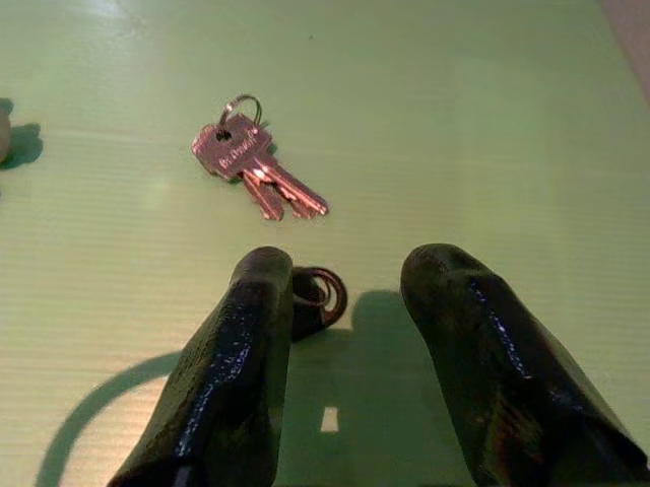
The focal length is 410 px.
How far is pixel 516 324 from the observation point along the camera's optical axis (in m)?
0.066

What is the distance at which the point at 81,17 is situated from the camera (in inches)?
6.73

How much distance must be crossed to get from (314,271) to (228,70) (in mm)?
93

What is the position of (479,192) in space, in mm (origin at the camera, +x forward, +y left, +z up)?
(152, -57, 17)

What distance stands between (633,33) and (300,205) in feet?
0.566

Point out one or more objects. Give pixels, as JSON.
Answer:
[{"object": "dark ring", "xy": [322, 295]}]

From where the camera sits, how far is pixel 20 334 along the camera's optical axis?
116 millimetres

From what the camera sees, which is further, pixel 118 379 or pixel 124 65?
pixel 124 65

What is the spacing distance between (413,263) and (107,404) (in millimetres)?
89

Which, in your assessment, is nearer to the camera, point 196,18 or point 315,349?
point 315,349

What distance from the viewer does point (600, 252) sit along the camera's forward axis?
144 millimetres

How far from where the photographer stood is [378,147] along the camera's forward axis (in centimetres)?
15.6

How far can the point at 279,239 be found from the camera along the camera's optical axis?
0.136 m

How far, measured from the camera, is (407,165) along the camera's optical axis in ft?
0.505

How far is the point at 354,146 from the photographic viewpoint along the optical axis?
0.155 m

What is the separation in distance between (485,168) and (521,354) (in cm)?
10.9

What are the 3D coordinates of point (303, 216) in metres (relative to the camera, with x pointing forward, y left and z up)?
(0.140, 0.008, 0.007)
